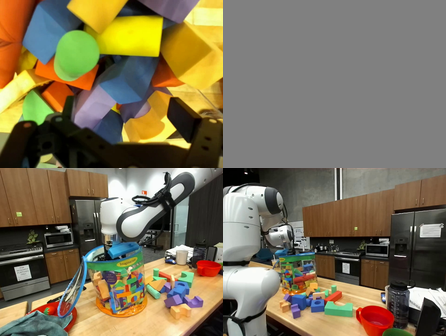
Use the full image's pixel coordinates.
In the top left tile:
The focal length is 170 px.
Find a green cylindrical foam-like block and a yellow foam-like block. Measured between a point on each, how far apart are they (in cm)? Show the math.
Green cylindrical foam-like block: pixel (77, 55), depth ≈ 14.2 cm
Yellow foam-like block: pixel (132, 36), depth ≈ 15.8 cm
Difference across the image ≈ 5.4 cm
Depth difference = 15.8 - 14.2 = 1.6 cm
Straight-line distance = √(difference across the image² + depth difference²) = √(5.4² + 1.6²) = 5.6 cm
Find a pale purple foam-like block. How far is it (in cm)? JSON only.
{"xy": [93, 105], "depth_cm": 23.2}
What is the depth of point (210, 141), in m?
0.088
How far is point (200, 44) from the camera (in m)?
0.151
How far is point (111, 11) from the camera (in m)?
0.151
